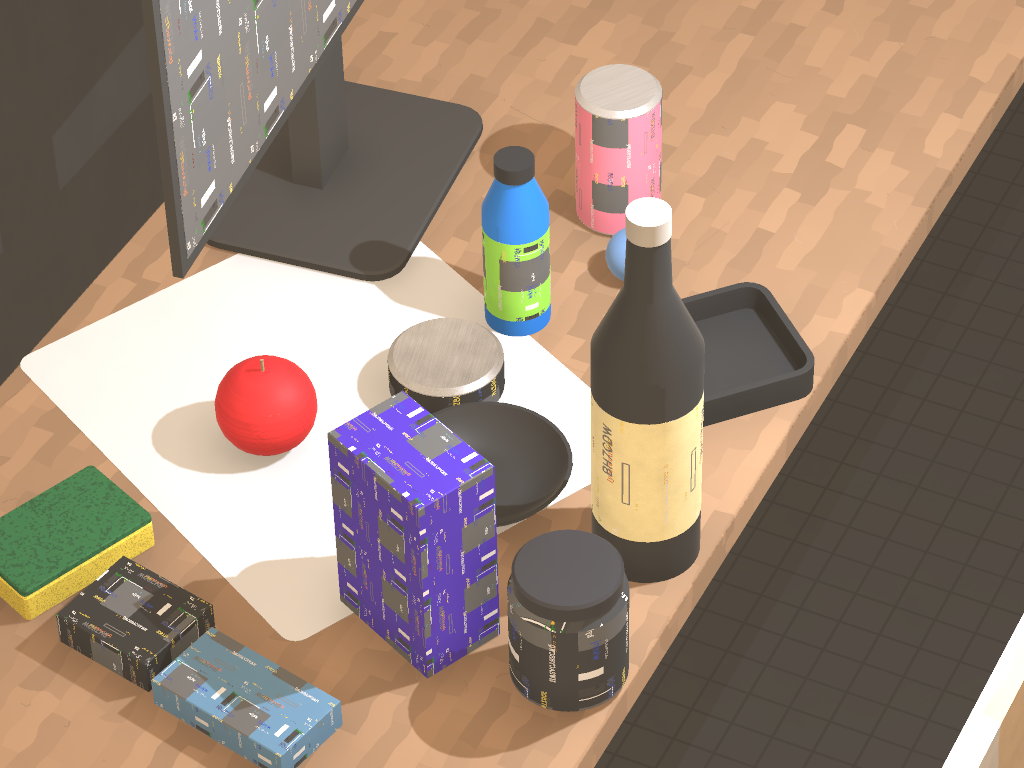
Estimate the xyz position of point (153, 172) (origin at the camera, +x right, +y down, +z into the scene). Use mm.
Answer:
(-332, -196, 3163)

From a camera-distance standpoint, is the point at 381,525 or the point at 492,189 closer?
the point at 381,525

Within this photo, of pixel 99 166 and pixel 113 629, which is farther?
pixel 99 166

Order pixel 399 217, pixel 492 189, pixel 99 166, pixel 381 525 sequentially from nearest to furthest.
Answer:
pixel 381 525 < pixel 492 189 < pixel 399 217 < pixel 99 166

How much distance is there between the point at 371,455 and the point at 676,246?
0.478 metres

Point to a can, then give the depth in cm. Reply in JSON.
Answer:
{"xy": [616, 143], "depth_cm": 257.2}

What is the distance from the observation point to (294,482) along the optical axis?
8.018 feet

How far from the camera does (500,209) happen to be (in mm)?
2482

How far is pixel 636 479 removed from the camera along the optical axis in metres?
2.297

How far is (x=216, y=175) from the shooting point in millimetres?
2417

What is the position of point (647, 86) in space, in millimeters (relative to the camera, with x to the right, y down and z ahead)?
(102, -224, 2578)

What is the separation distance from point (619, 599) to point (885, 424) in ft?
5.265

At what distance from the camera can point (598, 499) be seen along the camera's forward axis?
2.336 m

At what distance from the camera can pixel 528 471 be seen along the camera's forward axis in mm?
2441

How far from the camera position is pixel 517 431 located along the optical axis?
245.7 cm

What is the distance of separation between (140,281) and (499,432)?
13.10 inches

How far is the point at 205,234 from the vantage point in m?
2.422

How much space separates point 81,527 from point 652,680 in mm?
1249

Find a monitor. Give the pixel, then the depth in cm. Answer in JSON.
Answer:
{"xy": [324, 161], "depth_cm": 266.1}
